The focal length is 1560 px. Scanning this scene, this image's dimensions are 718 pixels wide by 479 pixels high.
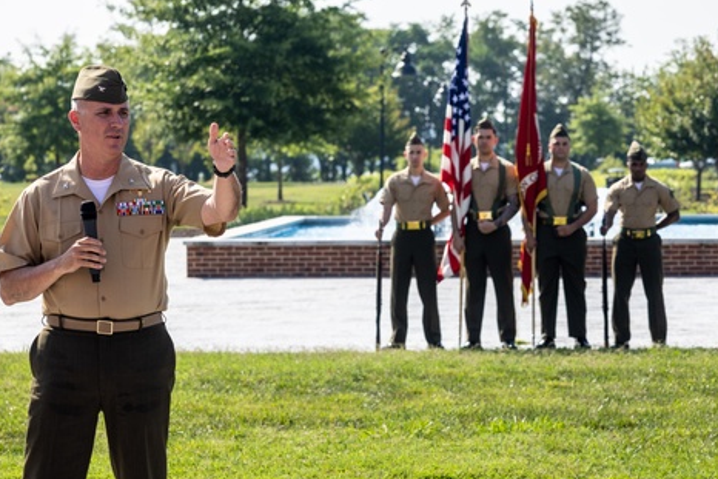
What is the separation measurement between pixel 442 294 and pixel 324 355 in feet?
23.8

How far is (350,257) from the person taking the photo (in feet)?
76.7

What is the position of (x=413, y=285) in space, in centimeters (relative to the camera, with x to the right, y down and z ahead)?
(75, 63, 2133)

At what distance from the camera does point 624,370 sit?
1174cm

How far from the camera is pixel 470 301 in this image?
47.2ft

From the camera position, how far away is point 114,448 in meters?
5.55

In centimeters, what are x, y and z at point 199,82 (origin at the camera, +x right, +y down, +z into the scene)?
(-389, -385, 3865)

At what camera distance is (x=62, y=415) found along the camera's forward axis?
5477 mm

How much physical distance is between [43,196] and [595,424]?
209 inches

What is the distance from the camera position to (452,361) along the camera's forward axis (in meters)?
12.4

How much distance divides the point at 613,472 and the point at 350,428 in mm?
2028

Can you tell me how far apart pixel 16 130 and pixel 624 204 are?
45857 millimetres

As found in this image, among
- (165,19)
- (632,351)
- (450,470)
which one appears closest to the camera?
(450,470)

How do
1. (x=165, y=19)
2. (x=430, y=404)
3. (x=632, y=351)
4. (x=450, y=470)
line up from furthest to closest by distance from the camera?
(x=165, y=19)
(x=632, y=351)
(x=430, y=404)
(x=450, y=470)

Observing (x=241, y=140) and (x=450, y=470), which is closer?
(x=450, y=470)

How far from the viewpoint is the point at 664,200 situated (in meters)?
14.1

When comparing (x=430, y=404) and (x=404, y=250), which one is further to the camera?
(x=404, y=250)

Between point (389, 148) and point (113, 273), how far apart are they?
2898 inches

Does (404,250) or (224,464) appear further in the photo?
(404,250)

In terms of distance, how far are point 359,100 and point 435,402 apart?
3089 cm

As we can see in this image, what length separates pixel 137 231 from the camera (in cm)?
541

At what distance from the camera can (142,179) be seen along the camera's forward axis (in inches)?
216

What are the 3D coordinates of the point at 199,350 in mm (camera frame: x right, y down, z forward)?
(-1377, 962, 13631)
